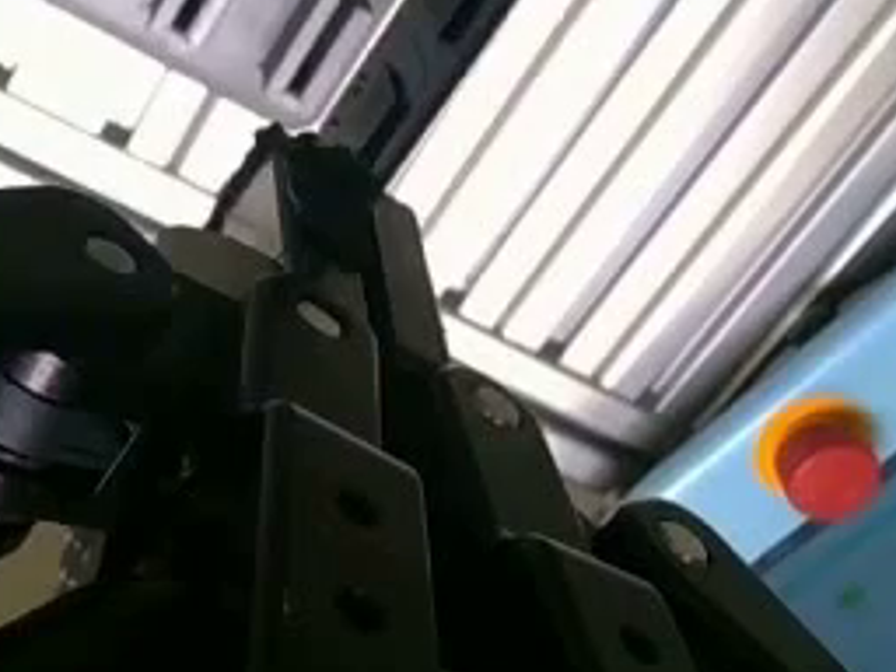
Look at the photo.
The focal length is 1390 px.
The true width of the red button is 2.8 cm.
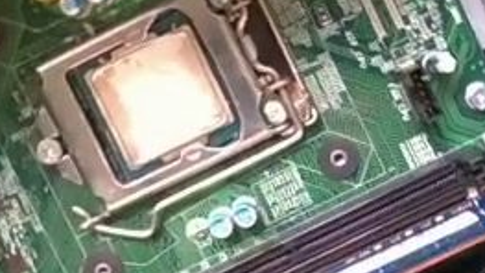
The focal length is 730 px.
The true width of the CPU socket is 5.1 cm.
